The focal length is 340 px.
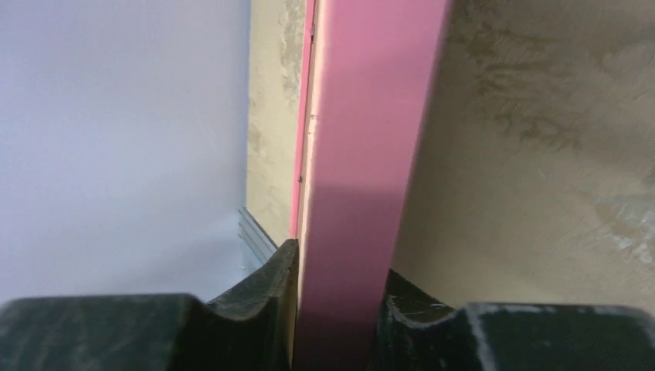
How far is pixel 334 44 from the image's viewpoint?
0.210ft

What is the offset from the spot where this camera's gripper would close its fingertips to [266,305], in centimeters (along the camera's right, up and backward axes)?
(-1.2, 0.1, 7.6)

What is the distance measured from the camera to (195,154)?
55.6cm

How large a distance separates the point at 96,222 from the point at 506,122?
1.890ft

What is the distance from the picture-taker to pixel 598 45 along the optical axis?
0.17 m

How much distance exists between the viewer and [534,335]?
3.1cm

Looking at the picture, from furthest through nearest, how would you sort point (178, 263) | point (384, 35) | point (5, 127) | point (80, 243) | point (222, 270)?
point (222, 270), point (178, 263), point (80, 243), point (5, 127), point (384, 35)

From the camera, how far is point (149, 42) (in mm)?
452

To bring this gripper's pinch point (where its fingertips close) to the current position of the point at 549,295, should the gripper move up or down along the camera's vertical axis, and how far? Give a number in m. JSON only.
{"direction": "down", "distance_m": 0.041}

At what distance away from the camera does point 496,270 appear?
238 millimetres

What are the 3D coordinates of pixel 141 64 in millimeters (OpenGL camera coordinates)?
(-265, 173, -458)

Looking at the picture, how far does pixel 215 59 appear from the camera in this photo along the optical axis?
509 mm

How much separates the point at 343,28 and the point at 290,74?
0.38m

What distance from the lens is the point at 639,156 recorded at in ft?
0.54

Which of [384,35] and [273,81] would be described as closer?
[384,35]

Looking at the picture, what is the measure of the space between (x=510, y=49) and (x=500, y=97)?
0.093 ft

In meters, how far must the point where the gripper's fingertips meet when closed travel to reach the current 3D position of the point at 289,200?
0.34

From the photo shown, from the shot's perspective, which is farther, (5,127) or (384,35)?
(5,127)

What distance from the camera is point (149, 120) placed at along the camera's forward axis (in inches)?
19.47

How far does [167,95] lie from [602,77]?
1.669ft

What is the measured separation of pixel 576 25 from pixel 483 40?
0.05m

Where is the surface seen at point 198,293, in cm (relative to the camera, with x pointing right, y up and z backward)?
(-28.1, -21.3, -69.1)

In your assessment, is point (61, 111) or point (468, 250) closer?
point (468, 250)

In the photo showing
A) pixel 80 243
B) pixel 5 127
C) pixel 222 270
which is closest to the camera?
pixel 5 127

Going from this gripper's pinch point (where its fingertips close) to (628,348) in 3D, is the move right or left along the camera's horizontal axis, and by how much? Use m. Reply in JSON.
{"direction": "right", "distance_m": 0.029}

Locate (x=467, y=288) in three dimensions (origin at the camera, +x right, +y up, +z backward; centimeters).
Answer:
(10.4, -7.7, -26.0)
